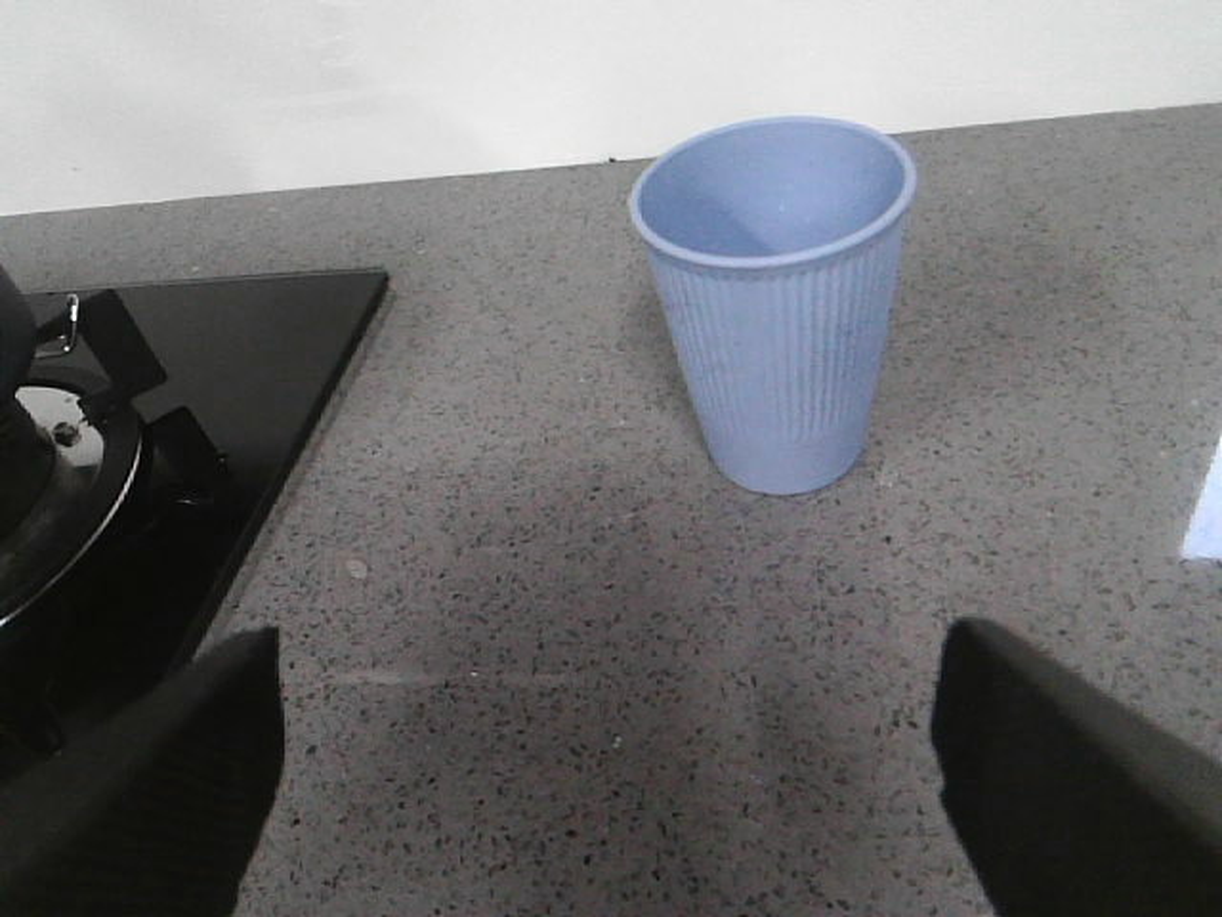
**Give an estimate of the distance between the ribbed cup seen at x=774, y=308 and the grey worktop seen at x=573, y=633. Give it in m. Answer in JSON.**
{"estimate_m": 0.123}

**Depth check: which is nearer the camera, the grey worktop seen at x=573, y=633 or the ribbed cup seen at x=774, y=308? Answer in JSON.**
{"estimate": "ribbed cup"}

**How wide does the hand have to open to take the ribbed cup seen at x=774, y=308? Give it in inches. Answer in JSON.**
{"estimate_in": 2.8}

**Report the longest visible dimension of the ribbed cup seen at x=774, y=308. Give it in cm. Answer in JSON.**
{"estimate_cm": 11.7}

